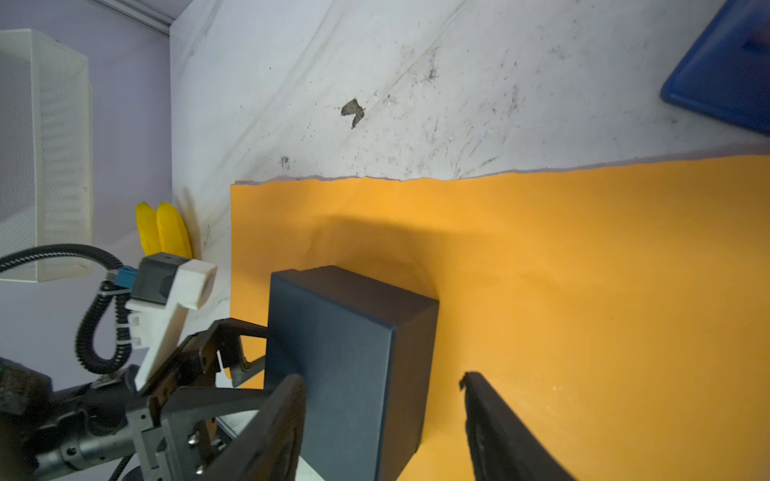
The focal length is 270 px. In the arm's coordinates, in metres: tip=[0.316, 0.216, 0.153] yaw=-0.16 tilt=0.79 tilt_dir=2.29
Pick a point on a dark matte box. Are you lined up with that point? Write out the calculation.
Dark matte box: pixel (351, 329)
Going straight down, the gripper lands at: (489, 305)
Error right in the picture ≈ -0.068 m
Error up in the picture ≈ -0.011 m
Picture right, in the arm's axes = (cos(yaw), sin(yaw)) = (cos(-0.16), sin(-0.16)) = (0.987, -0.159)
Picture up, in the arm's axes = (-sin(yaw), cos(yaw)) = (0.159, 0.987)
Move = error right × picture right + error up × picture up = -0.068 × (0.987, -0.159) + (-0.011) × (0.159, 0.987) = (-0.069, 0.000) m
New position = tip + move = (0.316, 0.216) + (-0.069, 0.000) = (0.247, 0.216) m
Distance to move = √((-0.069)² + 0.000²) = 0.069 m
Lined up (within 0.02 m)? 0.069 ≥ 0.02, so no
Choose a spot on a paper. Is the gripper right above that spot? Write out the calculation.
Paper: pixel (597, 277)
Going straight down, the gripper lands at: (489, 305)
Error right in the picture ≈ 0.064 m
Error up in the picture ≈ 0.024 m
Picture right, in the arm's axes = (cos(yaw), sin(yaw)) = (cos(-0.16), sin(-0.16)) = (0.987, -0.159)
Picture up, in the arm's axes = (-sin(yaw), cos(yaw)) = (0.159, 0.987)
Move = error right × picture right + error up × picture up = 0.064 × (0.987, -0.159) + 0.024 × (0.159, 0.987) = (0.067, 0.014) m
New position = tip + move = (0.316, 0.216) + (0.067, 0.014) = (0.383, 0.230) m
Distance to move = √(0.067² + 0.014²) = 0.068 m
Lined up (within 0.02 m)? 0.068 ≥ 0.02, so no
